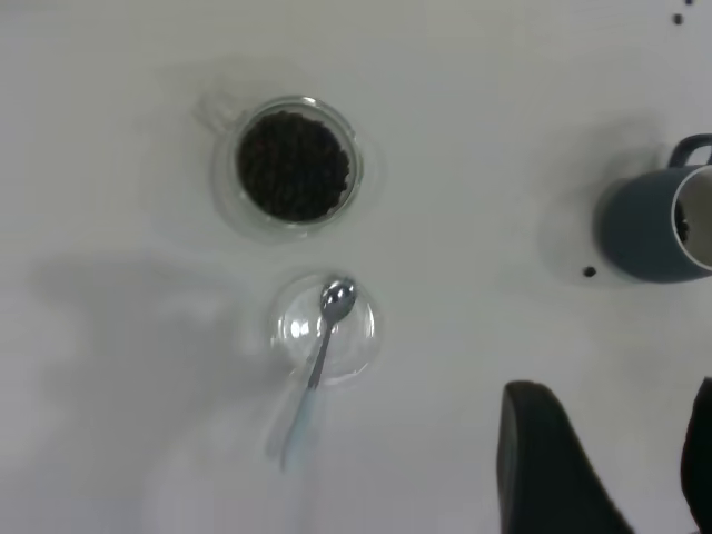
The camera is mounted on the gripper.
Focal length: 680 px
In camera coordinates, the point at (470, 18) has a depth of 581mm.
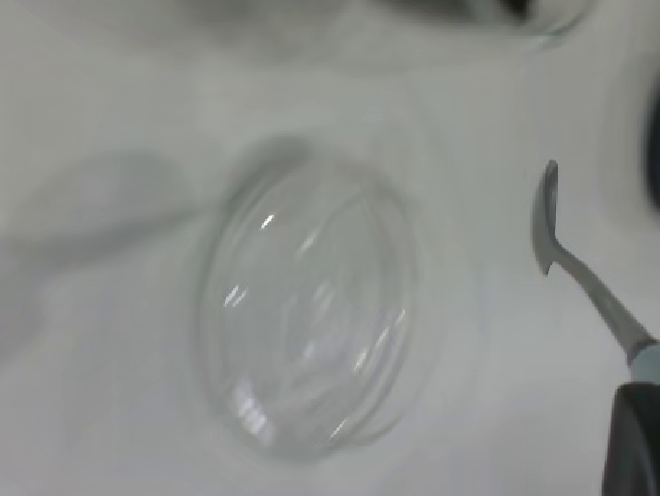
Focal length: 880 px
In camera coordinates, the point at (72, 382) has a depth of 222mm.
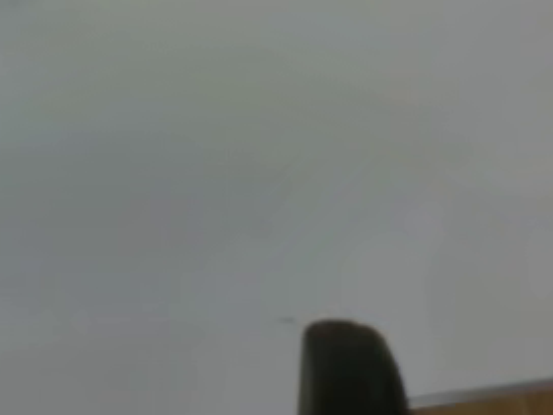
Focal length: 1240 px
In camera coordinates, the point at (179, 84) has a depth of 521mm.
